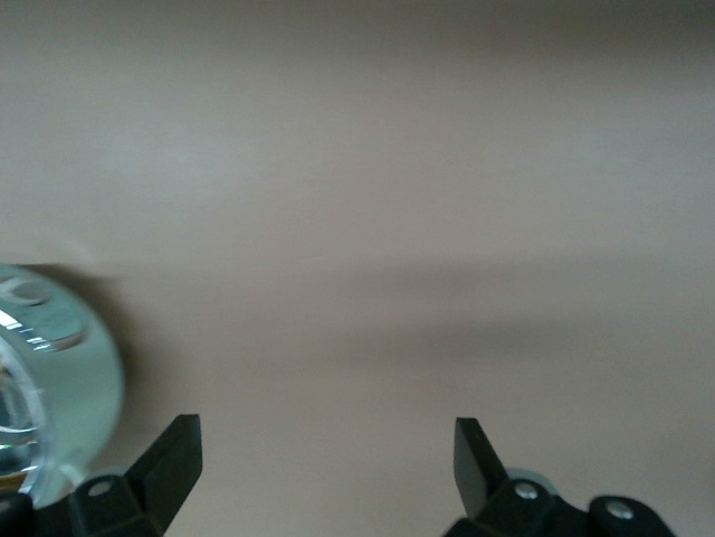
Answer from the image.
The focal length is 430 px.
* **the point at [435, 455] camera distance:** 512 mm
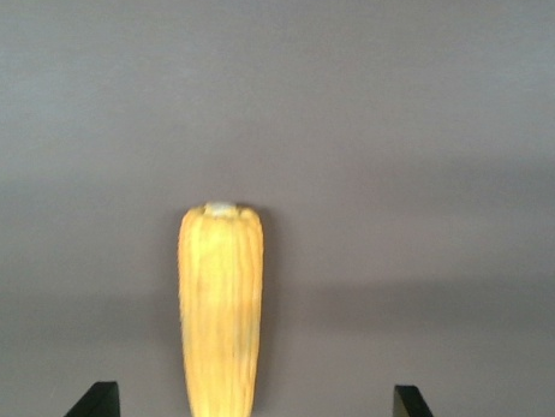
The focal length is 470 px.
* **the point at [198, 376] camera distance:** 290 mm
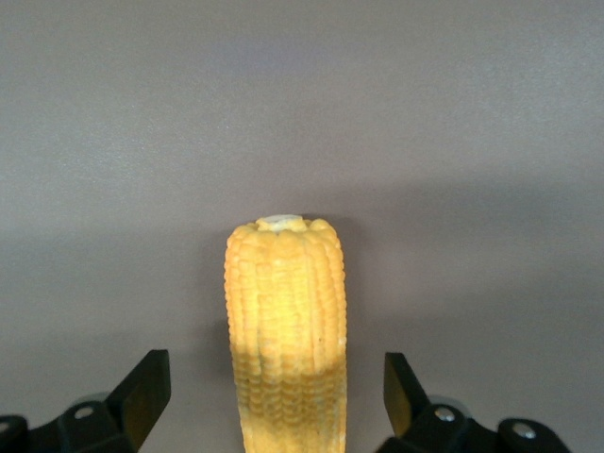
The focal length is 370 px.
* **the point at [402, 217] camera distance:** 177 mm
